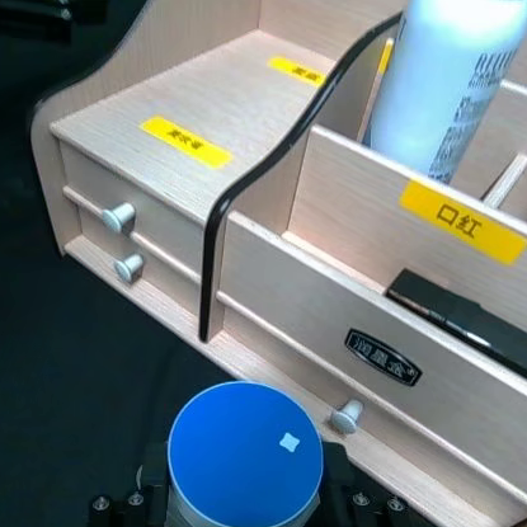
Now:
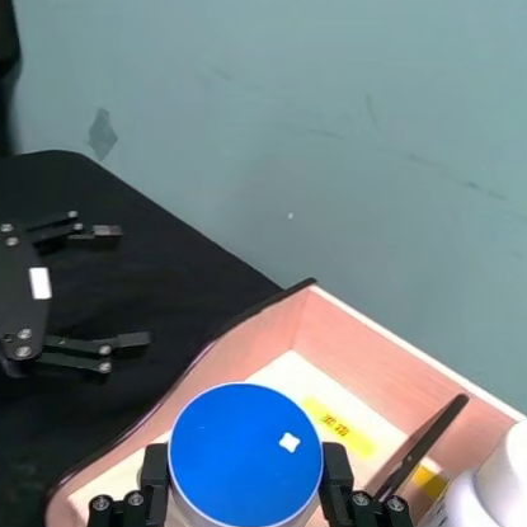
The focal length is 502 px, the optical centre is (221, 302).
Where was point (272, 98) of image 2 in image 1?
out of view
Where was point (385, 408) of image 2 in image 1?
hidden
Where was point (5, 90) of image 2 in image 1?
out of view
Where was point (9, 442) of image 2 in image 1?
out of view
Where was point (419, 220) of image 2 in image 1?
out of view
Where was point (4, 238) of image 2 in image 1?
out of view
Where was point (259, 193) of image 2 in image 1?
out of view
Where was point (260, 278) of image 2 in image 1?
hidden
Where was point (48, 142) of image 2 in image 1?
out of view
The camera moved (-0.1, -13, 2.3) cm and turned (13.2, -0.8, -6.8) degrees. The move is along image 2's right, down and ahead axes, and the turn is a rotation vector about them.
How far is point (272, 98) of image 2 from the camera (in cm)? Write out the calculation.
Same point in image 1: out of view, so can't triangulate
Depth by eye: about 48.0 cm
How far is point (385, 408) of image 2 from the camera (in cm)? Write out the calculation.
Same point in image 1: hidden, so can't triangulate
Depth by eye: about 30.1 cm
